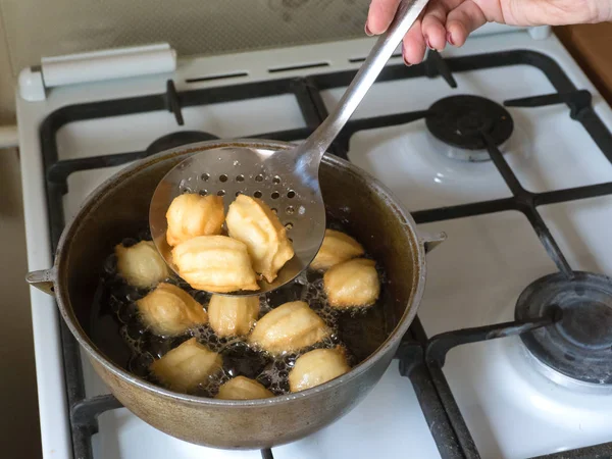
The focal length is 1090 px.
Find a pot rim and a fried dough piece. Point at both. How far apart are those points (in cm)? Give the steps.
Pot rim: at (217, 402), depth ≈ 60.4 cm
Fried dough piece: at (260, 235), depth ≈ 69.9 cm
Difference in the image plane ≈ 9.4 cm
Depth difference = 69.9 − 60.4 = 9.5 cm
Distance = √(difference in the image plane² + depth difference²) = √(9.4² + 9.5²) = 13.4 cm
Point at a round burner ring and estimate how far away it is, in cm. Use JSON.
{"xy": [469, 124], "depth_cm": 88.1}
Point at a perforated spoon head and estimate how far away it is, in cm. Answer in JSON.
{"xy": [253, 183], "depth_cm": 74.6}
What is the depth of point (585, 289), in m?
0.772
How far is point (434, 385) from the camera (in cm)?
72.0
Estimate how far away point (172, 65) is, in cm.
92.1
